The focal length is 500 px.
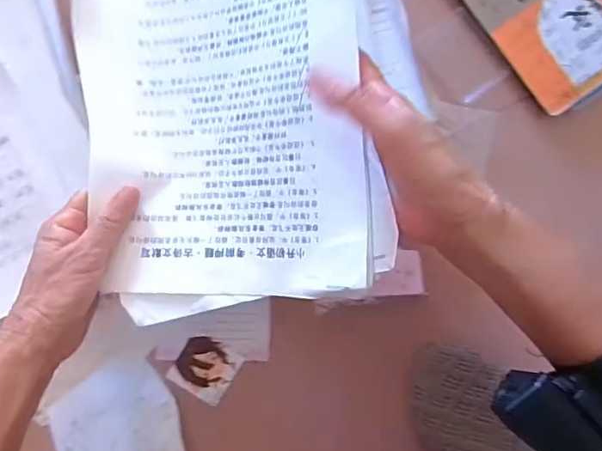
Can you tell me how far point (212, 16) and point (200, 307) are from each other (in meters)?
0.215

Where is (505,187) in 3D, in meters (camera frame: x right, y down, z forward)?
(0.179, -0.035, 0.441)

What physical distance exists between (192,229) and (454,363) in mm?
235

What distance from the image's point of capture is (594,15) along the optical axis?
1.363 feet

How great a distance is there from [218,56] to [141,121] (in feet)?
0.252

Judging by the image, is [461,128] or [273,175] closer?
[273,175]

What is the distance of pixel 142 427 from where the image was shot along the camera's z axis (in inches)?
16.81

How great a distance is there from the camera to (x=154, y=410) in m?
0.431

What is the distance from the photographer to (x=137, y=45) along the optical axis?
0.376 meters

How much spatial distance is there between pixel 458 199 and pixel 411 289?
0.590 feet

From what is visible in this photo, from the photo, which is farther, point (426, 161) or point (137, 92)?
point (137, 92)

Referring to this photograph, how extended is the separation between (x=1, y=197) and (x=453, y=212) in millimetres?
356

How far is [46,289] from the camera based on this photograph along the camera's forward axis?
32.8 cm

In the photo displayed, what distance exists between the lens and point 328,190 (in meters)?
0.329

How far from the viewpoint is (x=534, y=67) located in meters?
0.422

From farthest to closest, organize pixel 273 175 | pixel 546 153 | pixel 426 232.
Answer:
pixel 546 153 > pixel 273 175 > pixel 426 232

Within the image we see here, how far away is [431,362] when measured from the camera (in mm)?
419

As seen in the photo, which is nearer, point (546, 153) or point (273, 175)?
point (273, 175)

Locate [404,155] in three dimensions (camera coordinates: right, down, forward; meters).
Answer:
(0.057, -0.040, 0.275)

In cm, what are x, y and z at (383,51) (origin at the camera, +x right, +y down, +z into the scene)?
(7.0, -14.7, 40.7)

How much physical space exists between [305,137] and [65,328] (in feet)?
0.659

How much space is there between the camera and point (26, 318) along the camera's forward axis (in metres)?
0.319

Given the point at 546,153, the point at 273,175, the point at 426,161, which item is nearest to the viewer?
the point at 426,161
